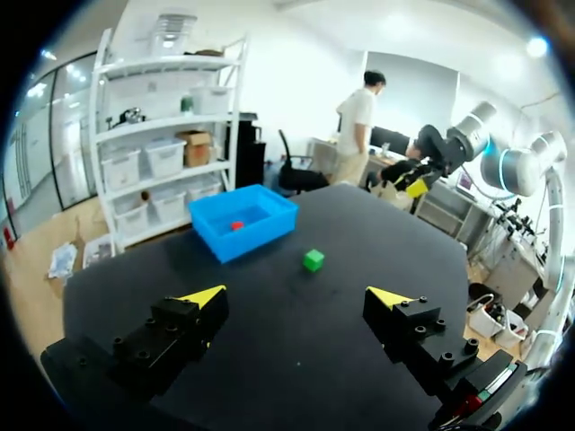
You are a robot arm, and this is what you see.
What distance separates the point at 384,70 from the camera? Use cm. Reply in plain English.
Along the camera's viewing axis, the point at 384,70 is 229.4 cm out.
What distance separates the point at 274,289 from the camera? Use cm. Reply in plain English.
Along the camera's viewing axis, the point at 274,289 is 33.5 cm out.
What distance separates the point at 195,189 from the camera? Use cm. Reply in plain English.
Along the camera's viewing axis, the point at 195,189 is 140.4 cm out.
